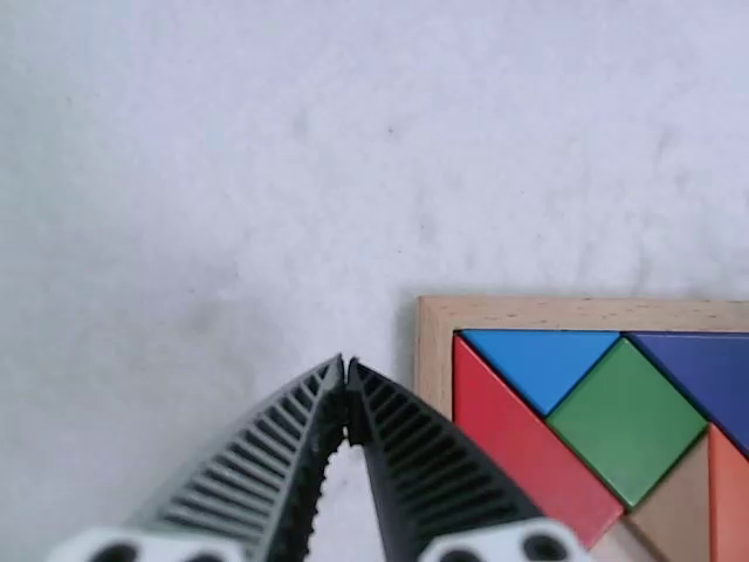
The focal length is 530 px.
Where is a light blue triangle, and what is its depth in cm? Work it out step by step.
Pixel: (542, 362)
Edge pixels: (540, 330), (540, 412)
Size in the image = 412 - 330 = 82 px
True size ≈ 2.3 cm
Depth = focal length * true size / size in the image = 530 * 2.3 / 82 = 14.9 cm
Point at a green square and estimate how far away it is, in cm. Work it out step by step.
Pixel: (625, 420)
Edge pixels: (584, 380), (669, 465)
Size in the image = sqrt((669 - 584)^2 + (465 - 380)^2) = 120 px
True size ≈ 3.3 cm
Depth = focal length * true size / size in the image = 530 * 3.3 / 120 = 14.6 cm
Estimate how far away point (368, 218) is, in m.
0.162
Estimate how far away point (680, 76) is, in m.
0.175
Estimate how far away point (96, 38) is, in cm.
16.5
